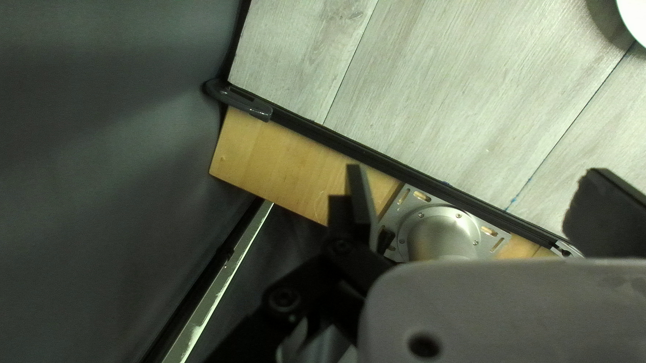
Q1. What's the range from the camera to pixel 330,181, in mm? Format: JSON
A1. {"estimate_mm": 526}

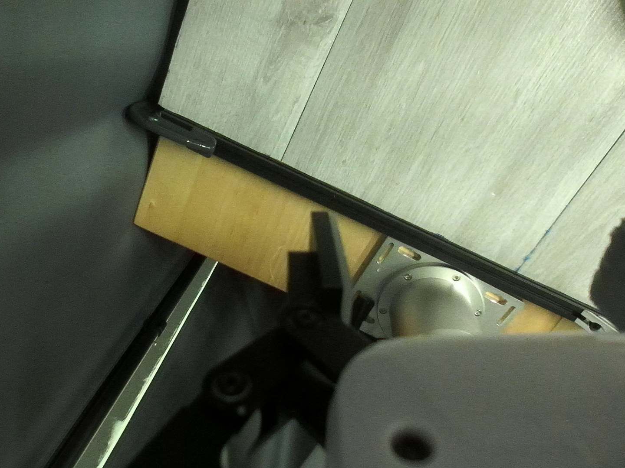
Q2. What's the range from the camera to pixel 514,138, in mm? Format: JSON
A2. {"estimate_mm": 512}

